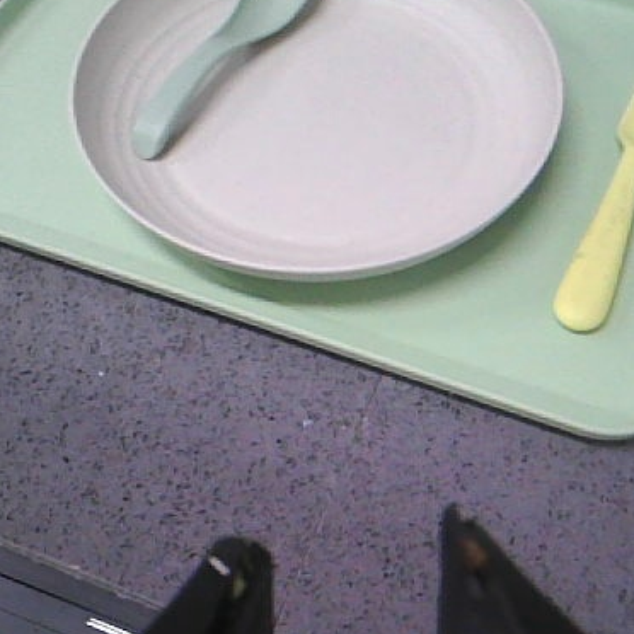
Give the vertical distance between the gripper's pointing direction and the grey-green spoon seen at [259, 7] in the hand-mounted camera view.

9.0 centimetres up

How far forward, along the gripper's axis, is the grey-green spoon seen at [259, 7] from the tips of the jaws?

37.3 centimetres

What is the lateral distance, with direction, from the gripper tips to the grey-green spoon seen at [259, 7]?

4.5 centimetres left

